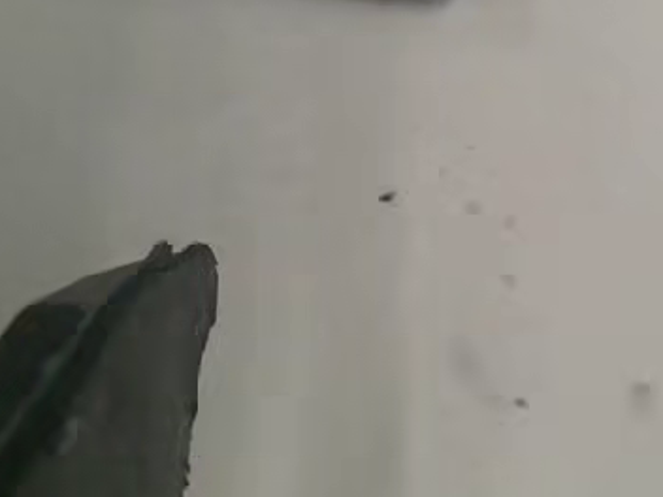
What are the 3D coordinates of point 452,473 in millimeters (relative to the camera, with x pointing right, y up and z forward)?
(27, -50, 164)

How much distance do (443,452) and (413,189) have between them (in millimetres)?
66

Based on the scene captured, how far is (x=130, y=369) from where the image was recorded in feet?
0.248

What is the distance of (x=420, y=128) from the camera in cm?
19.8

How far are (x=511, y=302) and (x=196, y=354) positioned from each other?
0.108 m

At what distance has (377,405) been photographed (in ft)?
0.546

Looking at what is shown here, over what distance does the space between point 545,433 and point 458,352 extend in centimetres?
2.8

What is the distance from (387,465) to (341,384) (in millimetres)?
20

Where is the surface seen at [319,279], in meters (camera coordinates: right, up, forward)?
(-0.003, -0.007, 0.174)

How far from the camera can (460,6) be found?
0.716 ft

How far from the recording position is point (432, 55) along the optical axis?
0.208 m

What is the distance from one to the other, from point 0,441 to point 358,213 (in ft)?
0.421

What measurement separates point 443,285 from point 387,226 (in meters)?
0.020

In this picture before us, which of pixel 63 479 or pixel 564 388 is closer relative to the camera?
pixel 63 479

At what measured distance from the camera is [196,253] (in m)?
0.099

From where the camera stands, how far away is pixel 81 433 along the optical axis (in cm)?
6.6

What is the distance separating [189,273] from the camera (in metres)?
0.095

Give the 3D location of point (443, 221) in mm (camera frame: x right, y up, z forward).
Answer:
(29, 7, 190)

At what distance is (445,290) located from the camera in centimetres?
18.2
